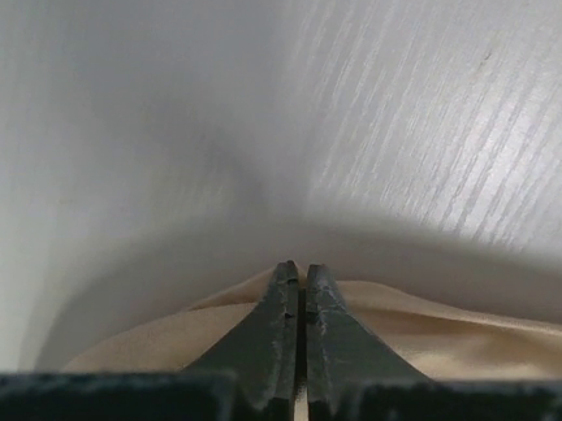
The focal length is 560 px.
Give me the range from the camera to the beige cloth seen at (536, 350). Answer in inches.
~6.8 inches
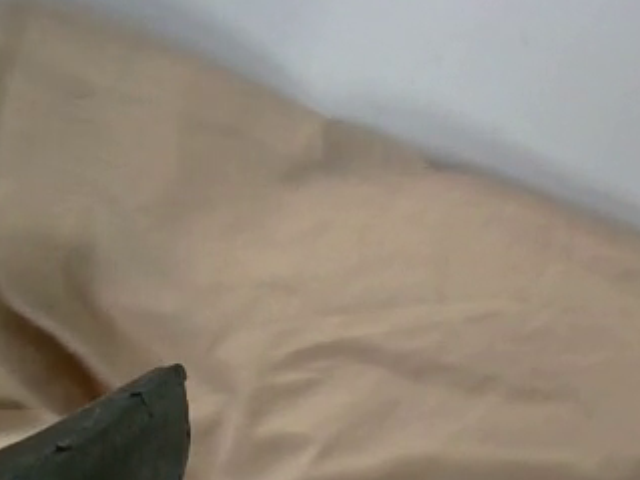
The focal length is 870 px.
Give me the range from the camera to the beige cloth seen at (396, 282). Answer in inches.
~11.1 inches
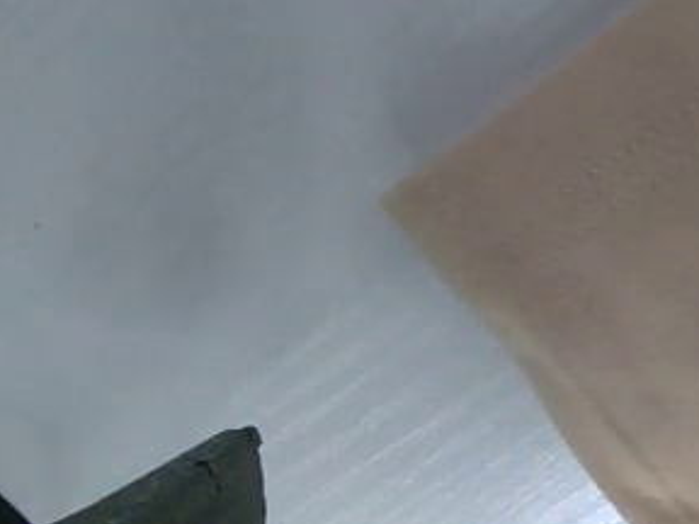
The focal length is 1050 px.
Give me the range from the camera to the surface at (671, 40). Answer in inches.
~6.1 inches
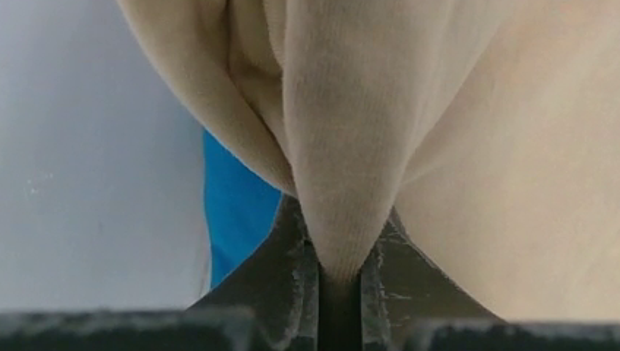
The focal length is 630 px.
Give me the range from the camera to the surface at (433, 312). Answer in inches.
~3.1 inches
